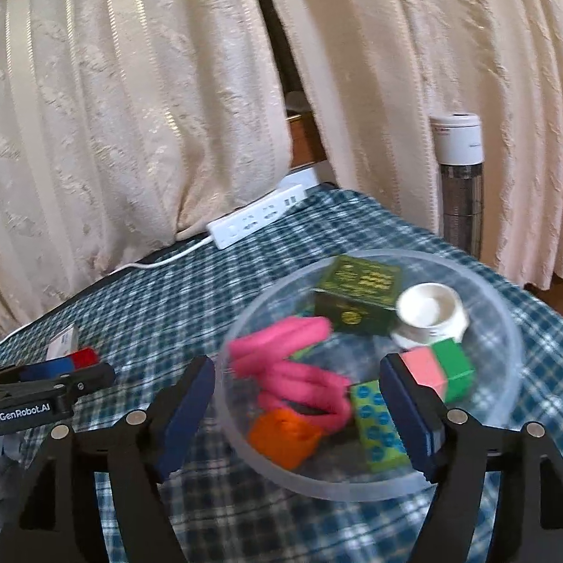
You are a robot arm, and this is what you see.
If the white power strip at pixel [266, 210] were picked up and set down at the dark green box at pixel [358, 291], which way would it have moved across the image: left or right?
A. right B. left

A

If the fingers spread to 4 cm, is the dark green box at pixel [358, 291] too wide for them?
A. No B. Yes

B

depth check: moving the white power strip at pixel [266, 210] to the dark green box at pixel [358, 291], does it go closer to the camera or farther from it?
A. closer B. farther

A

